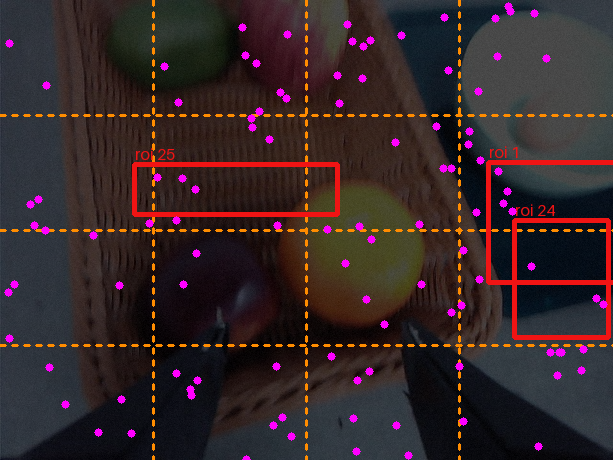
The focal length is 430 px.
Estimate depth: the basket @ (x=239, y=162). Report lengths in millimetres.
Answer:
Close to 290 millimetres.
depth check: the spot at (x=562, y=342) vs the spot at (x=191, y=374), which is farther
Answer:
The spot at (x=562, y=342) is the more distant one.
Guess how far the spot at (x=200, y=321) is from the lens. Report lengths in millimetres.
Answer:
Roughly 191 millimetres.
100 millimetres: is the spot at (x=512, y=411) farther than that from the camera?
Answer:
no
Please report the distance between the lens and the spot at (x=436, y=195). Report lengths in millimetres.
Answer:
The depth is 246 millimetres.
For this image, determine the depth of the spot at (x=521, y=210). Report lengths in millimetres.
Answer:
Depth: 320 millimetres.
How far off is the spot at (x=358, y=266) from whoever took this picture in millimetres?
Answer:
210 millimetres.
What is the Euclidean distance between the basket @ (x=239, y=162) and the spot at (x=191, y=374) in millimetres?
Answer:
Roughly 211 millimetres.
